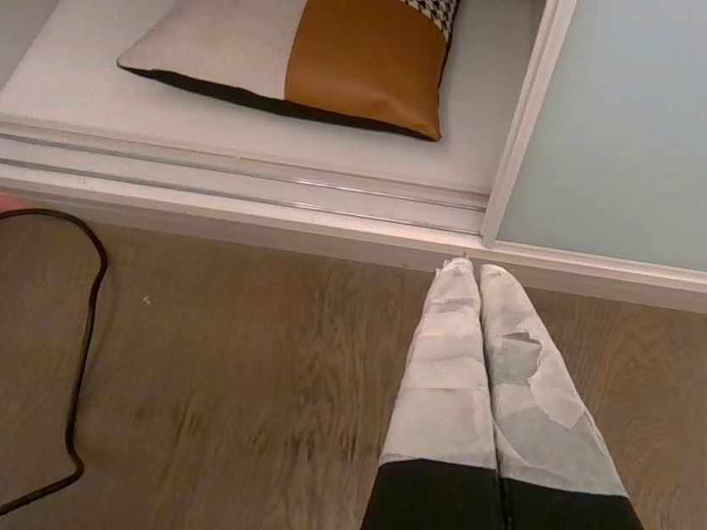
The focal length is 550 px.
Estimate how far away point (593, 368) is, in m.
0.778
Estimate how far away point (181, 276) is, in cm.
78.0
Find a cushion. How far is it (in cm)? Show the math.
Position in the image: (328, 60)
Edge pixels: (147, 32), (442, 69)
Apparent size = √((442 - 147)² + (69 - 32)²) = 297 px
Physical size ≈ 39.9 cm
Distance = focal length × physical size / apparent size = 550 × 39.9 / 297 = 73.9 cm
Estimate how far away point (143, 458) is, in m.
0.673
